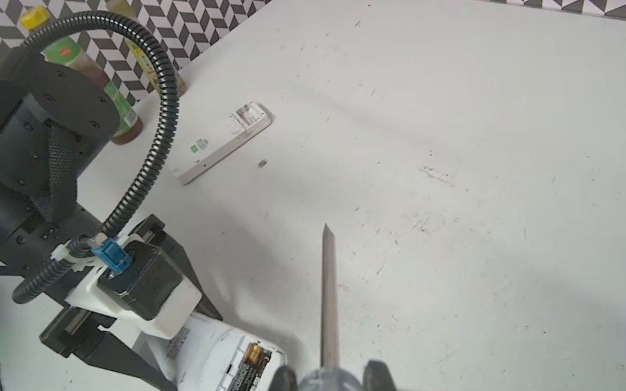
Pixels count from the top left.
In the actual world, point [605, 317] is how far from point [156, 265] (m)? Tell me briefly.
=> Around 0.292 metres.
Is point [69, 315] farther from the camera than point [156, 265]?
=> Yes.
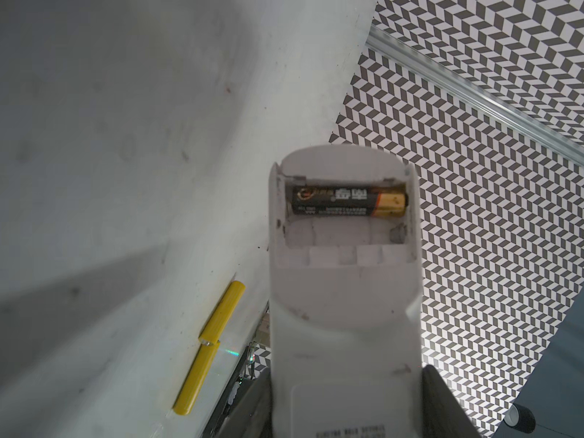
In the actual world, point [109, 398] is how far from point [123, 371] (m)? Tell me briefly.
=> Around 0.008 metres.
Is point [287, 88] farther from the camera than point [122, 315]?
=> Yes.
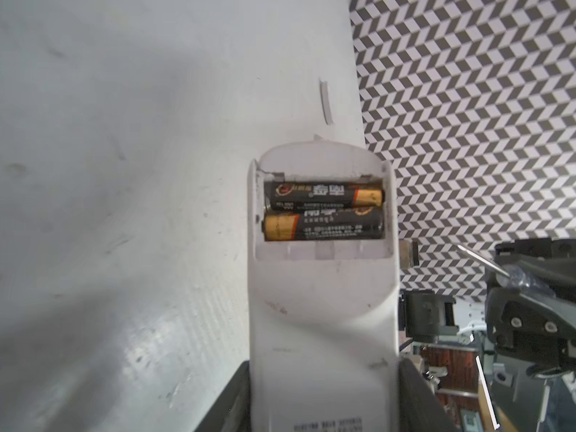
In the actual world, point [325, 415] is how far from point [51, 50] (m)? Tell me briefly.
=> Around 0.139 metres.
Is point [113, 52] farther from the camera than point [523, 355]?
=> No.
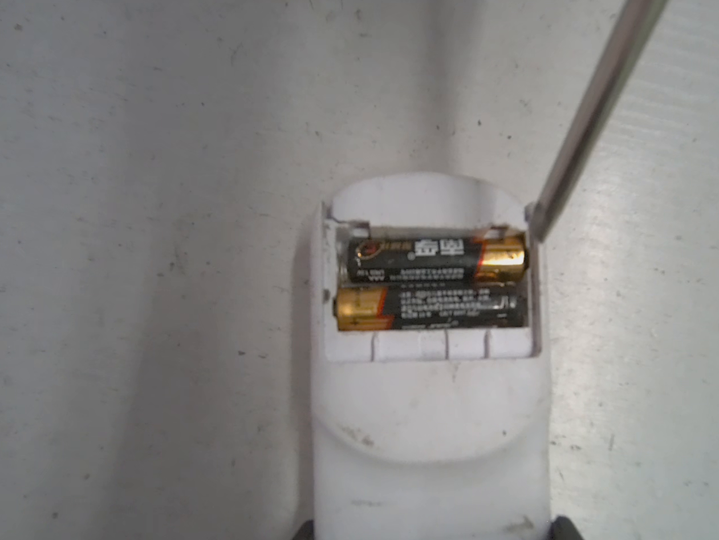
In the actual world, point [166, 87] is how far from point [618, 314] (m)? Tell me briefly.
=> Around 0.141 metres.
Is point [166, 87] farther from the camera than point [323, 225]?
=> Yes.
